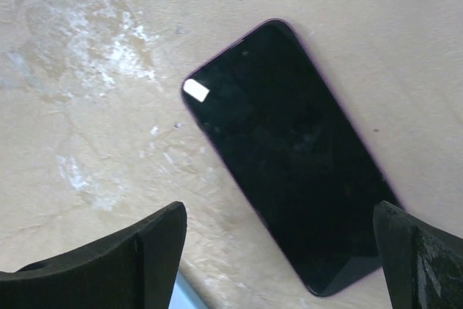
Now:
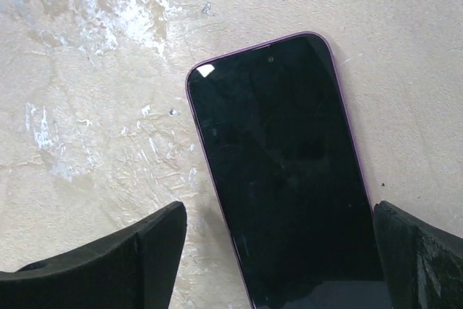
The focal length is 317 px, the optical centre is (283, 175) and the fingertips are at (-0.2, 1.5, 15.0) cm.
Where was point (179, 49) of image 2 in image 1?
[167, 70]
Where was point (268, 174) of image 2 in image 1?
[273, 151]
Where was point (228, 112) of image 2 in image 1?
[223, 109]
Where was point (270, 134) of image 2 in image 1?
[264, 116]
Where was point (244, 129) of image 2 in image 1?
[241, 119]
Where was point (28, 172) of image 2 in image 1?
[75, 214]
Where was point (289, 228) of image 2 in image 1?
[305, 192]
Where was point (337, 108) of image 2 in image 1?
[314, 77]
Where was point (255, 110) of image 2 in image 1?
[245, 100]
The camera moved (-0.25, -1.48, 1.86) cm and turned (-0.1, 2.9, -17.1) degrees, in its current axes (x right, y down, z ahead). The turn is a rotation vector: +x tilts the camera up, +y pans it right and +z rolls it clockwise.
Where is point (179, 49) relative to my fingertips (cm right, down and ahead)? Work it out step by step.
Match in image 1: (167, 70)
Lens distortion: small
With the camera's turn undone = (167, 70) rotated by (0.1, -2.9, 17.1) degrees = (186, 35)
Disparity in y = 35 - 49 = -14 px
Pixels from centre = 35 - 175 = -140 px
Depth = (focal length * move down - pixels from centre * move ahead) / disparity = (317 * (-1.48) - (-140) * 1.86) / (-14) = (-469.16 - (-260.4)) / (-14) = -208.76 / (-14) = 14.9 cm
Right of the camera = (x - centre x) * depth / focal length = (179 - 283) * 14.9 / 317 = -4.9 cm
Down from the camera = (y - centre y) * depth / focal length = (49 - 175) * 14.9 / 317 = -5.9 cm
Offset = (right, down, depth) - fingertips = (-4.9, -5.9, 14.9) - (-0.2, 1.5, 15.0) = (-4.7, -7.4, -0.1) cm
Between the fingers? no
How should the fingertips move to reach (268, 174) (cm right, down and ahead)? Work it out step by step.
Match in image 1: (273, 151)
Lens distortion: small
With the camera's turn undone = (273, 151) rotated by (0.1, -2.9, 17.1) degrees = (265, 146)
Disparity in y = 146 - 174 = -28 px
Pixels from centre = 146 - 175 = -29 px
Depth = (focal length * move down - pixels from centre * move ahead) / disparity = (317 * (-1.48) - (-29) * 1.86) / (-28) = (-469.16 - (-53.94)) / (-28) = -415.22 / (-28) = 14.8 cm
Right of the camera = (x - centre x) * depth / focal length = (268 - 283) * 14.8 / 317 = -0.7 cm
Down from the camera = (y - centre y) * depth / focal length = (174 - 175) * 14.8 / 317 = 0.0 cm
Offset = (right, down, depth) - fingertips = (-0.7, 0.0, 14.8) - (-0.2, 1.5, 15.0) = (-0.5, -1.5, -0.2) cm
Between the fingers? maybe
